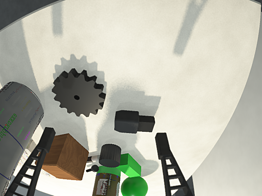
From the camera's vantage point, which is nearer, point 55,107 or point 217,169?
point 55,107

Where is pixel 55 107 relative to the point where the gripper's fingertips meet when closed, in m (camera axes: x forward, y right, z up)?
(0.036, -0.065, 0.017)

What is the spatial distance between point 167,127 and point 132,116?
0.169 ft

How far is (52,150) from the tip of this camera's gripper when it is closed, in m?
0.104

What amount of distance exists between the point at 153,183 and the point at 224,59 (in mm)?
320

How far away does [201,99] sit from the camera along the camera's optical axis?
128mm

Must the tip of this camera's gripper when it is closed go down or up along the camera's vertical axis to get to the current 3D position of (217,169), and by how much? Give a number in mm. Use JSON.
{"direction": "down", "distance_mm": 332}

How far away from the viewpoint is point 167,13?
3.20 inches

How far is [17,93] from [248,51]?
0.754 feet

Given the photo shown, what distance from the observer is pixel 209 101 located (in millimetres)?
129

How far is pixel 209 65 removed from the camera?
10.4cm

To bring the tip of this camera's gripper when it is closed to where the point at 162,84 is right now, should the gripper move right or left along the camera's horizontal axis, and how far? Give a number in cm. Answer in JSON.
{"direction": "right", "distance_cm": 4.8}

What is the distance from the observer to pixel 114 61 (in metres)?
0.106

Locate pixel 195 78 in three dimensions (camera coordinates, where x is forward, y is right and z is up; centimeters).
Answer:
(11.3, 5.9, 1.8)

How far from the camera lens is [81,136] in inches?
6.72

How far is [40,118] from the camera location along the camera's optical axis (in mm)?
134

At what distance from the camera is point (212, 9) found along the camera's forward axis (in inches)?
2.96

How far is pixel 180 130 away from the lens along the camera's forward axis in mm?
159

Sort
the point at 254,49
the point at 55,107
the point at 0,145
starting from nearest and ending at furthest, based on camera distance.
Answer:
the point at 0,145 < the point at 254,49 < the point at 55,107

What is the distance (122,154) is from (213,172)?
2.220ft

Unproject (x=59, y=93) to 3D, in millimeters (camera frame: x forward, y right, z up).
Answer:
(116, -66, 4)

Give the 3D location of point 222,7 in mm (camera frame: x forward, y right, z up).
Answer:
(73, 72, 68)

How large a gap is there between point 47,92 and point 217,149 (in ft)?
2.442

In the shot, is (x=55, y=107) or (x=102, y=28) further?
(x=55, y=107)

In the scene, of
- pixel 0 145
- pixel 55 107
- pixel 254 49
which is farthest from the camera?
pixel 55 107

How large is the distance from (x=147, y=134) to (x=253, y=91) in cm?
43.9

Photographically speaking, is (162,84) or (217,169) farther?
(217,169)
